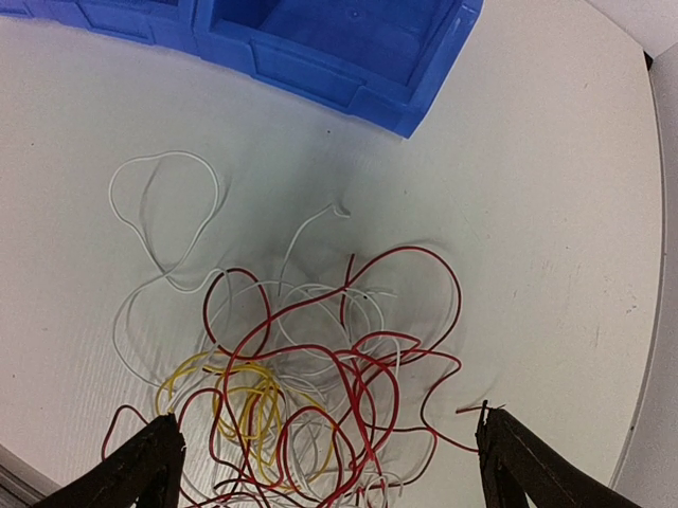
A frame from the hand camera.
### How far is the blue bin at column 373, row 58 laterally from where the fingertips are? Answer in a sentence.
The arm's lateral step to align the jaws with the blue bin at column 373, row 58 is 3.6cm to the right.

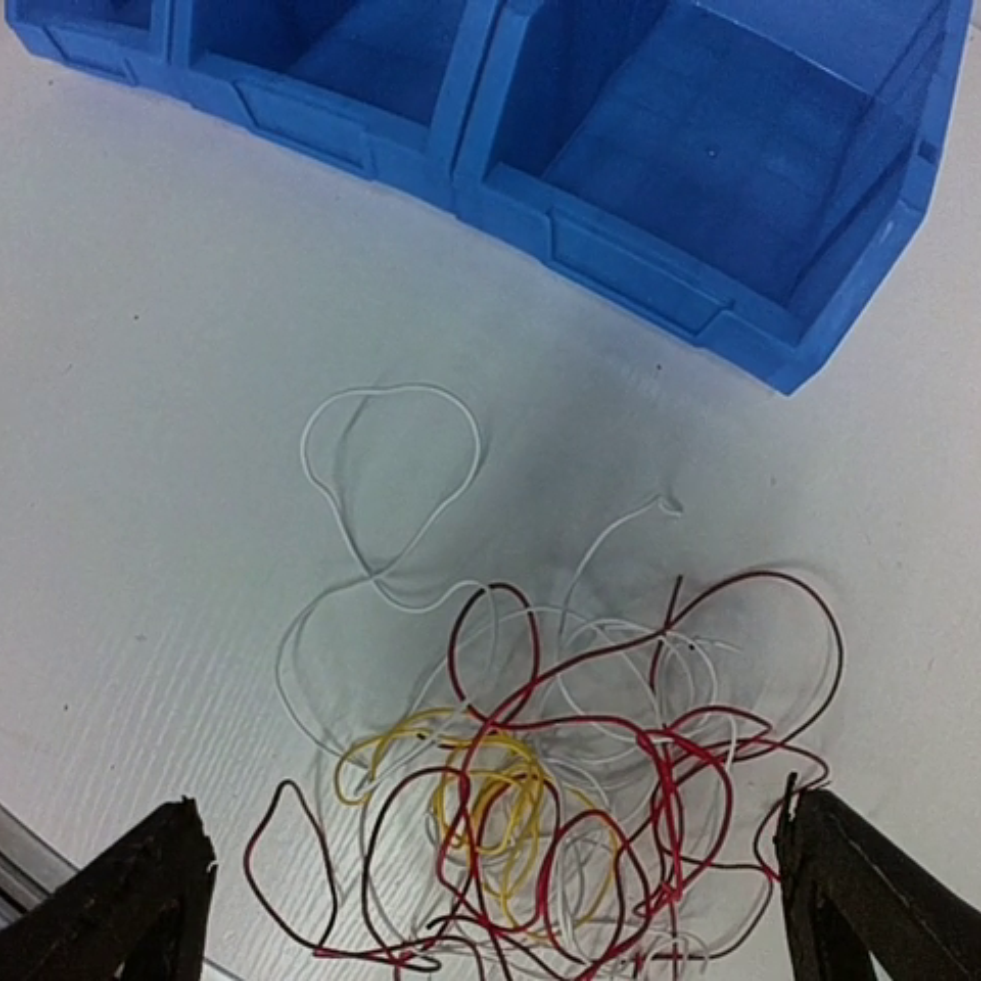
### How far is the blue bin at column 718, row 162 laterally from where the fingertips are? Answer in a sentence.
The arm's lateral step to align the jaws with the blue bin at column 718, row 162 is 11.2cm to the right.

